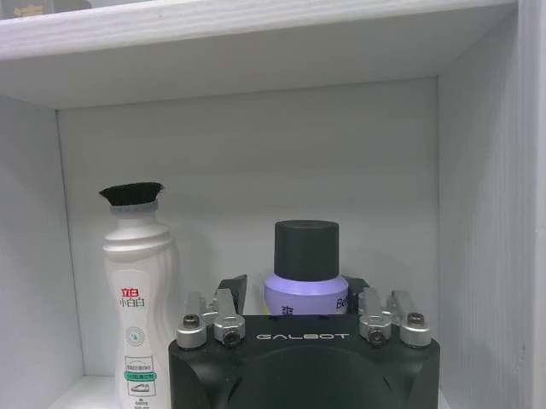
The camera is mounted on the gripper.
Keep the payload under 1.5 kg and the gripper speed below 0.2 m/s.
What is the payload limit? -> The payload limit is 1.5 kg.
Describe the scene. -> A white shelf compartment holds a white bottle with a flared black top on the left and a purple bottle with a black cap near the middle. A black gripper marked GALBOT is in the foreground, partly hiding the purple bottle.
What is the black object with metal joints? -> It is a robot gripper.
How far is the spot at pixel <118, 138> from me, looking through this camera? (Unit: cm) -> about 25.1 cm
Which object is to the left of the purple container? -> The white bottle with the flared black top is to its left.
